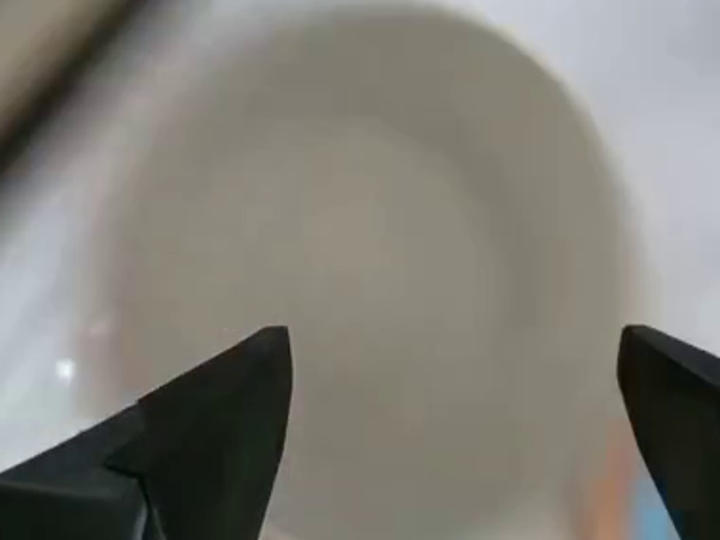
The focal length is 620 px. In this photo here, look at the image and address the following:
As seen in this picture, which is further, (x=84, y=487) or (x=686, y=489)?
(x=686, y=489)

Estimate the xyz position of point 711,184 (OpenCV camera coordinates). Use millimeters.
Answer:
(209, -50, 348)

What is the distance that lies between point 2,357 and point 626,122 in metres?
0.318

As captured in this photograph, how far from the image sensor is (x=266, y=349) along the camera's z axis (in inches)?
3.80

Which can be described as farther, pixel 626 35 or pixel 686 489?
pixel 626 35

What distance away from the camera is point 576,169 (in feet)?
1.040

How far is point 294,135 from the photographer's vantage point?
26.1 cm

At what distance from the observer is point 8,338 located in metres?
0.237

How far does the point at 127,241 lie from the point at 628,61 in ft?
0.917

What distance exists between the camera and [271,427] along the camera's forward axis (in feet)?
0.316

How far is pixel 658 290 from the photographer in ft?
1.087

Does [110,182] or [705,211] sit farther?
[705,211]

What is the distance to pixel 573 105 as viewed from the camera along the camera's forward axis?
1.049ft

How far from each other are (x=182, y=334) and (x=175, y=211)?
0.050 m

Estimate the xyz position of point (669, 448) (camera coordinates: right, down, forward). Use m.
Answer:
(0.046, 0.026, 0.088)

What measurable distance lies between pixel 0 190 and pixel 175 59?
0.085 m

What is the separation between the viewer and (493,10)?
0.308 metres

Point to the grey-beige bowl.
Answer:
[359,226]
